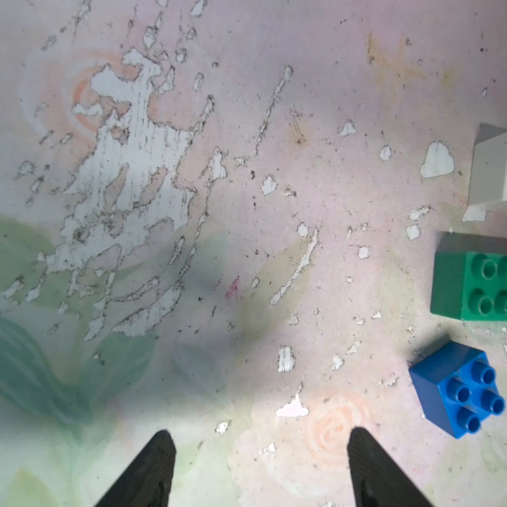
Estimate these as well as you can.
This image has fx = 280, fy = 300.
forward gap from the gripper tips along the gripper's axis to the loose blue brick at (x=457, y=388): 34 millimetres
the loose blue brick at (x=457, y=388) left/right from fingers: 92 millimetres right
